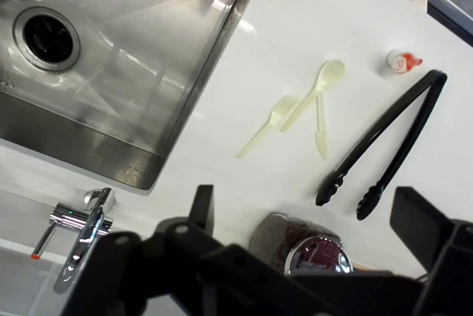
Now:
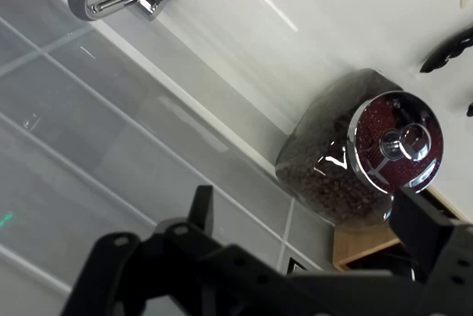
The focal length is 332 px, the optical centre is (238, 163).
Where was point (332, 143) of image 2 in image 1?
hidden
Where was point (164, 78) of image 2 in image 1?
hidden
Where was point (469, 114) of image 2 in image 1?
[358, 217]
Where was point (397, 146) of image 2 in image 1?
hidden
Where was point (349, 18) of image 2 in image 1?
[254, 184]
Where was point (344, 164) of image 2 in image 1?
hidden
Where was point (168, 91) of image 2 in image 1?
hidden
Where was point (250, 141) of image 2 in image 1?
hidden
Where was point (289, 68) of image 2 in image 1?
[223, 223]
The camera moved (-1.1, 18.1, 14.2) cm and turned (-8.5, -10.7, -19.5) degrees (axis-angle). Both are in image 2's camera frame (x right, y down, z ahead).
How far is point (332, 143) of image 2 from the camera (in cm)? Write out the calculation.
Match in image 1: hidden, so can't triangulate
Depth ≈ 43.5 cm
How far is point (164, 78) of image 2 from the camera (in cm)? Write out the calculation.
Match in image 1: hidden, so can't triangulate
Depth ≈ 49.3 cm
